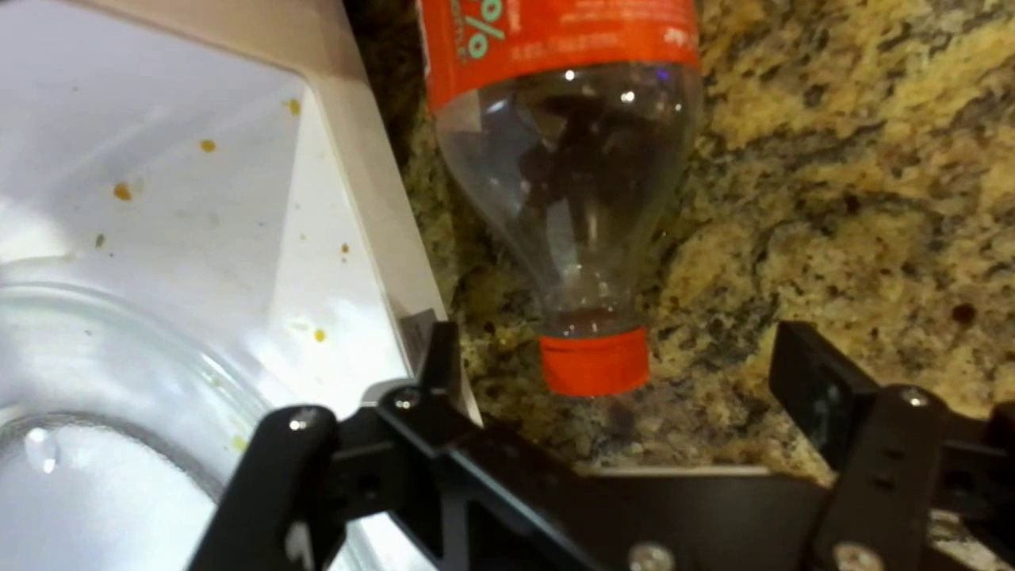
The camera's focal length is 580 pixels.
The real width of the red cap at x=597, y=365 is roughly 1.5 cm.
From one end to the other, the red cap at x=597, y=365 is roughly 2.8 cm.
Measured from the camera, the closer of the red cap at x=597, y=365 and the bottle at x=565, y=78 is the bottle.
